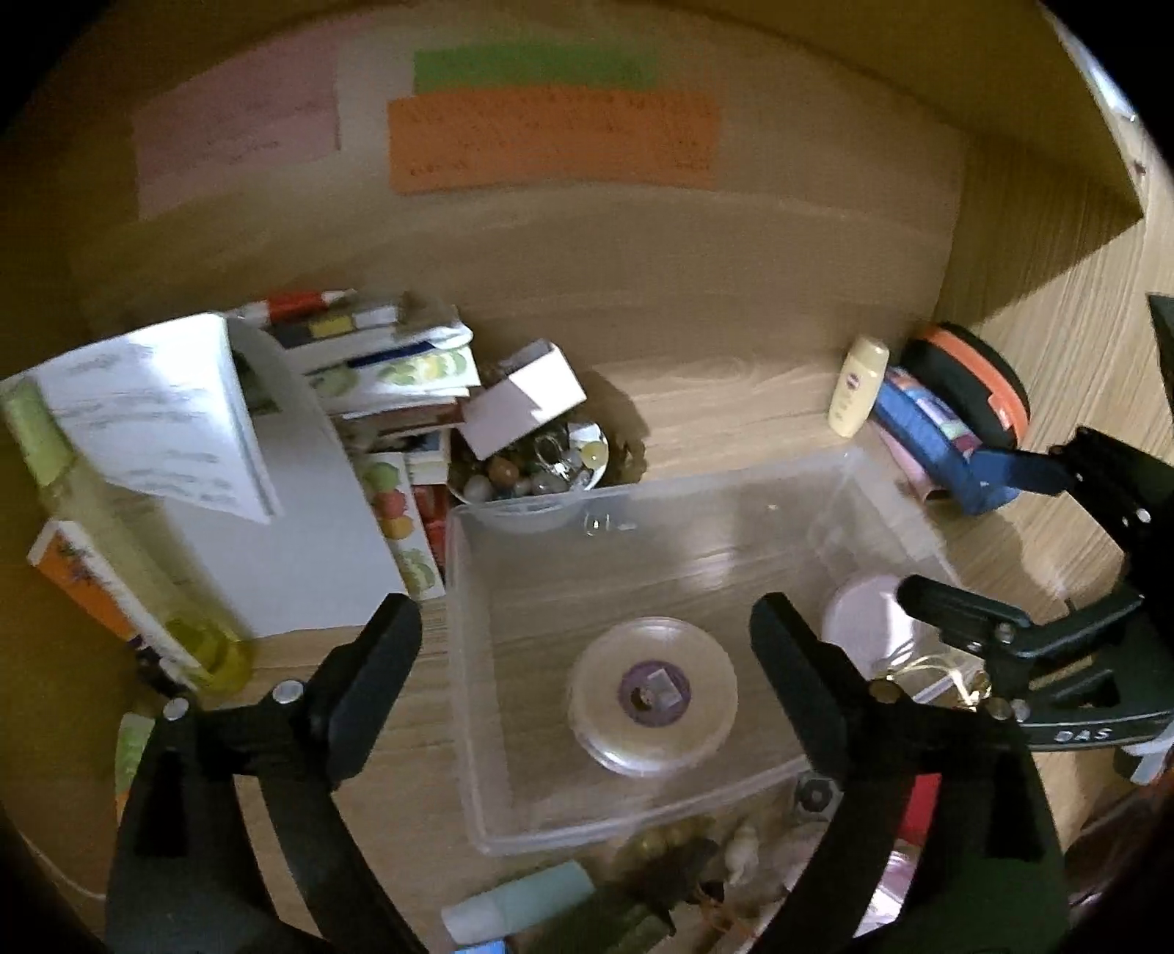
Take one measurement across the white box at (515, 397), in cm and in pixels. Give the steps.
True span ≈ 7.1 cm
Edge pixels: (459, 431), (570, 365)
Span in the image = sqrt((570 - 459)^2 + (431 - 365)^2) = 129 px
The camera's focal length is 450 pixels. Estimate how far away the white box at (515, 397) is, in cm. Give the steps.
Depth = focal length * true span / span in the image = 450 * 7.1 / 129 = 24.8 cm
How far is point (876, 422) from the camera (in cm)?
39.4
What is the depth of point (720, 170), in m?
0.246
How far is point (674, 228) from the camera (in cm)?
27.0
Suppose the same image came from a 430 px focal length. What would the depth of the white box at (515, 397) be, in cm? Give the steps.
Depth = focal length * true span / span in the image = 430 * 7.1 / 129 = 23.7 cm
